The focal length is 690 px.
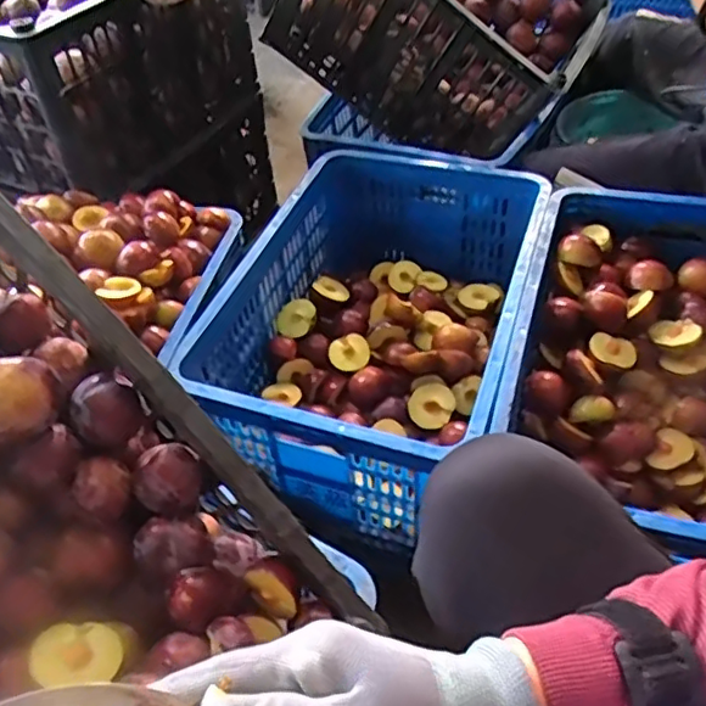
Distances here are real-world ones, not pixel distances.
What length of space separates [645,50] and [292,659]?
4.010ft

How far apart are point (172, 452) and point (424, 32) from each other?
869 millimetres

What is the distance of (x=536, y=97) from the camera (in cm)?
109.7

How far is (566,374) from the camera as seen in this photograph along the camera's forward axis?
0.827 meters

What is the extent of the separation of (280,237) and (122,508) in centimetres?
56.9

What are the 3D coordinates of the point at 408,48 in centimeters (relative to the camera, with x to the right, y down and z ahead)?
(9.2, -50.5, 113.7)

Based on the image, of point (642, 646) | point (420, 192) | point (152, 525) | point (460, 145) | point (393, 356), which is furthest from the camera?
point (460, 145)

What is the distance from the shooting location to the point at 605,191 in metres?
0.979

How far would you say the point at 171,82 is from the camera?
112.7 cm

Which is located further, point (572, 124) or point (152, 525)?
point (572, 124)

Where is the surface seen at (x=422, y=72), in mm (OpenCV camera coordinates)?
(118, -474, 1160)

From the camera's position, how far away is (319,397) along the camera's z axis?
38.22 inches

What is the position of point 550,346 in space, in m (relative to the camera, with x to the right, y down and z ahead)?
(0.254, -0.009, 0.884)

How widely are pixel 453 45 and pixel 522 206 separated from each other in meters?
0.291

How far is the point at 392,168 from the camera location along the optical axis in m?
1.103

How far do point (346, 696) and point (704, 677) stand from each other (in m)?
0.159

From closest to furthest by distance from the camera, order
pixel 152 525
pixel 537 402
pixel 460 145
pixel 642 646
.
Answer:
1. pixel 642 646
2. pixel 152 525
3. pixel 537 402
4. pixel 460 145

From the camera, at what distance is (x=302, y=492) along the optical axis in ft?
2.813

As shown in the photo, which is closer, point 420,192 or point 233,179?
point 420,192

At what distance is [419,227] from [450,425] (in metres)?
0.397

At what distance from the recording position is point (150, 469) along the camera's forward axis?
51.4cm

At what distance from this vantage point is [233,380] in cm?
92.4

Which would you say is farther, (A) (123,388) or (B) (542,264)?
(B) (542,264)
